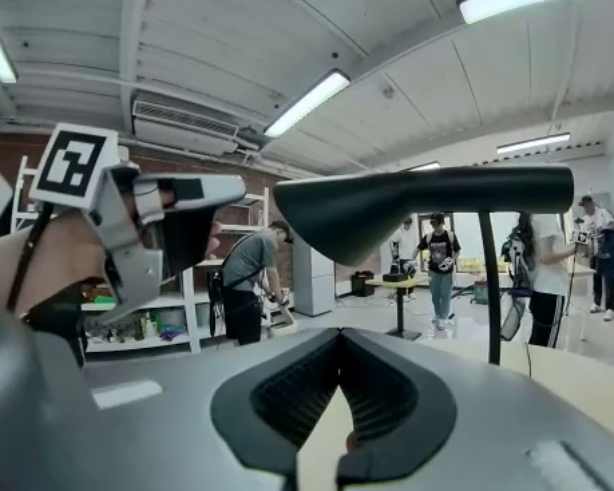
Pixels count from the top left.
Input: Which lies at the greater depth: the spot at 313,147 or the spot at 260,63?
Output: spot at 313,147
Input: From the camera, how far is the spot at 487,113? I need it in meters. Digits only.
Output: 1.65
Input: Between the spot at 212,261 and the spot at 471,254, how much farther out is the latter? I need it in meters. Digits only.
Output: 1.30
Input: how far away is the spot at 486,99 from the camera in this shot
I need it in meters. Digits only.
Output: 1.45
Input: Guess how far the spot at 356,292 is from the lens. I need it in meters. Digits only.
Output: 4.31
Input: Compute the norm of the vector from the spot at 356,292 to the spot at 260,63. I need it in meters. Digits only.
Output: 4.22
